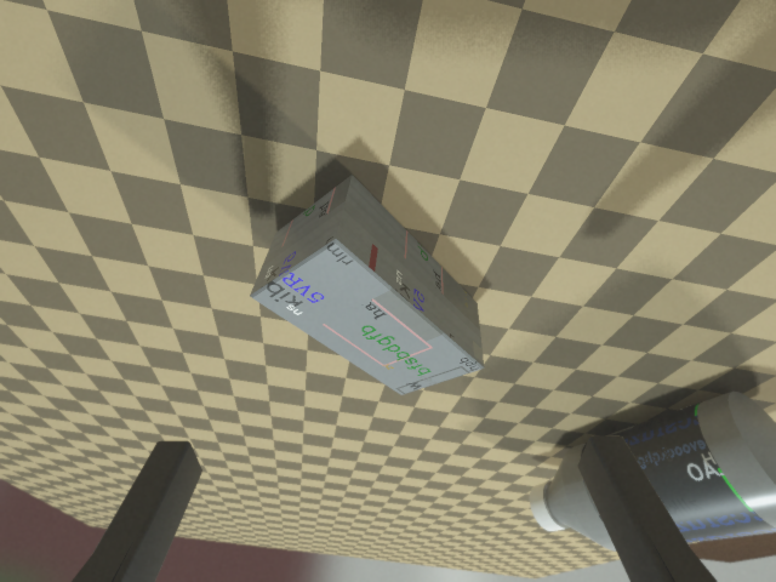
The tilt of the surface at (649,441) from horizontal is 71°.
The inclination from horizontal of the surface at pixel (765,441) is 90°.
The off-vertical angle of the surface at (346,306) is 90°.
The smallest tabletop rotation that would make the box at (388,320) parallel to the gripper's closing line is 50°.
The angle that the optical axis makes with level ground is 42°.
